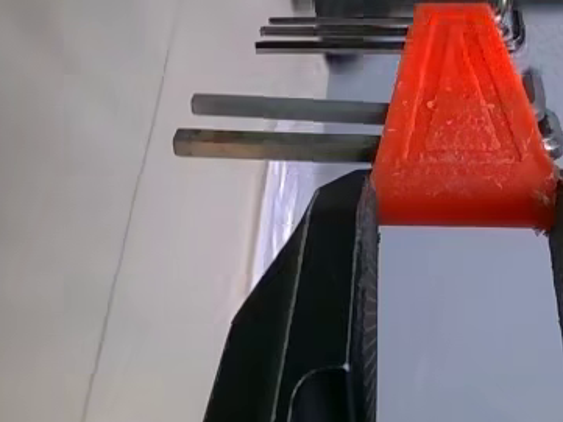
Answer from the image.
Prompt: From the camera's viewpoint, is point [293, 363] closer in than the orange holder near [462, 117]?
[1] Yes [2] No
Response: [1]

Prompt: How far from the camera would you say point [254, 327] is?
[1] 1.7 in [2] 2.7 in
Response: [2]

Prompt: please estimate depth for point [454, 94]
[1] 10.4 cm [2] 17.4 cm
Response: [1]

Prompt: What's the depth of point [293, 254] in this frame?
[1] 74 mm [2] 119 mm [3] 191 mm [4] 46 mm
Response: [1]

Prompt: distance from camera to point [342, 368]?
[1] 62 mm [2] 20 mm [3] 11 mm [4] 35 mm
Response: [1]

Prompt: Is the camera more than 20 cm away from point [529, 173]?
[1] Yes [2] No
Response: [2]

